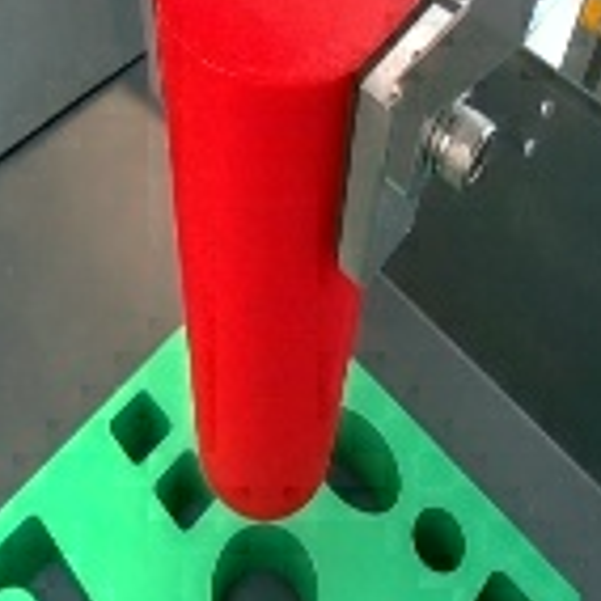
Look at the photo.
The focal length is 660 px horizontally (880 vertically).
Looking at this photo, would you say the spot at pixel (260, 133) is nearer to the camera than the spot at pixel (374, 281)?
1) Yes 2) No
1)
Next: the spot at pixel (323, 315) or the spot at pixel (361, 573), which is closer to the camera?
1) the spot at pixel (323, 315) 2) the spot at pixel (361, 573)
1)
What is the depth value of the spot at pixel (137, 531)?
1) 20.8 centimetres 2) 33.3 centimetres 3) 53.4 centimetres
2)
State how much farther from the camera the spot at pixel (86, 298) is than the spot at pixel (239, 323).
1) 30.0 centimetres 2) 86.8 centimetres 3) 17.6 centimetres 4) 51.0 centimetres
1)
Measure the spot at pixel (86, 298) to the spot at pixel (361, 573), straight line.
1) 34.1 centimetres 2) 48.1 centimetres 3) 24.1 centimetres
3)
